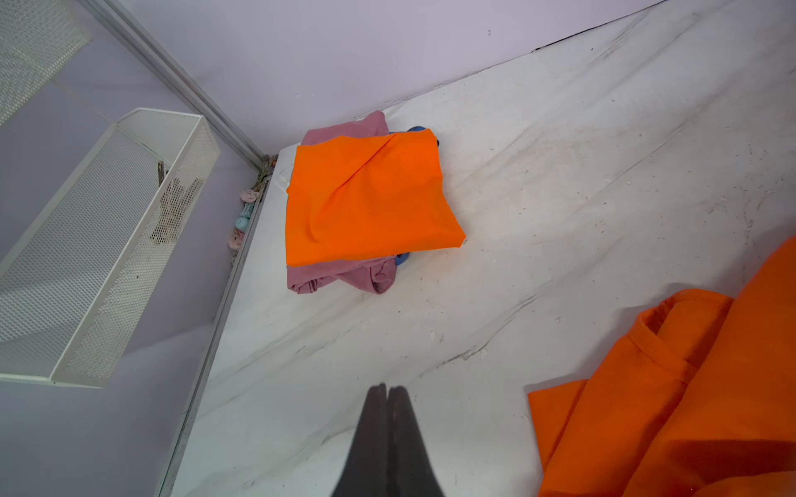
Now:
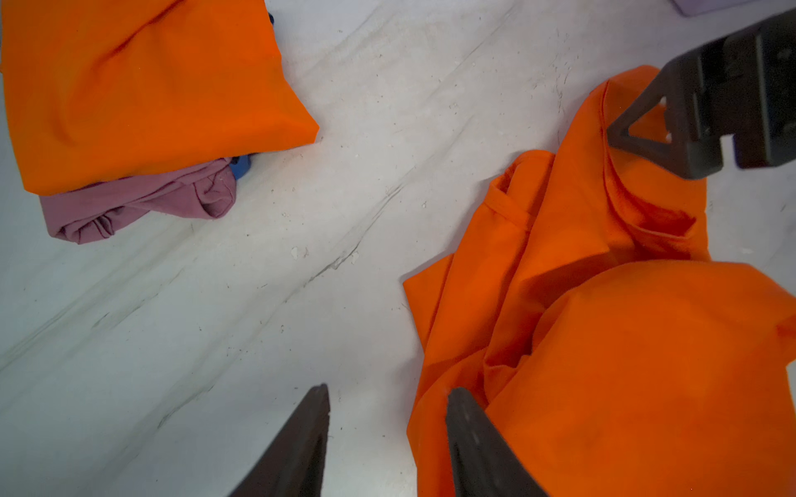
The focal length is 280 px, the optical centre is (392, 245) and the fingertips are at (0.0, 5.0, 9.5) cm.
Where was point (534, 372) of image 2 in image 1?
out of view
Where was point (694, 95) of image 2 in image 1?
out of view
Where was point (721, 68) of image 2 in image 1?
out of view
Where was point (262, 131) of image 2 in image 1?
[421, 238]
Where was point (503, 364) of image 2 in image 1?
out of view
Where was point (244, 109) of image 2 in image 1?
[412, 223]
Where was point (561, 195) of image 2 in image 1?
[738, 353]
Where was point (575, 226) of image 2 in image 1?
[757, 397]
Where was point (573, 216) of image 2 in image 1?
[755, 384]
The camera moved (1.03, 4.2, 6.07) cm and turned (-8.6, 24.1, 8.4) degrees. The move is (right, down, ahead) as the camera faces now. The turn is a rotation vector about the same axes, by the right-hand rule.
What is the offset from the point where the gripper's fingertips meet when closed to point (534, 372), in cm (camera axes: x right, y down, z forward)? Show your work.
Match in image 1: out of view, so can't triangulate
Estimated depth ≈ 15.2 cm
Right of the camera ≈ 7.8 cm
Down from the camera ≈ 6.5 cm
From the fingertips = (right, down, depth) - fingertips = (7.8, 6.5, 15.2) - (0.0, 5.0, 9.5) = (7.8, 1.5, 5.7) cm
Between the fingers? no
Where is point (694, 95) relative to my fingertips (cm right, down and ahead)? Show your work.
Match in image 1: out of view, so can't triangulate
Estimated depth ≈ 15.2 cm
Right of the camera ≈ 16.6 cm
Down from the camera ≈ -7.7 cm
From the fingertips = (right, down, depth) - fingertips = (16.6, -7.7, 15.2) - (0.0, 5.0, 9.5) = (16.6, -12.7, 5.7) cm
Between the fingers? no
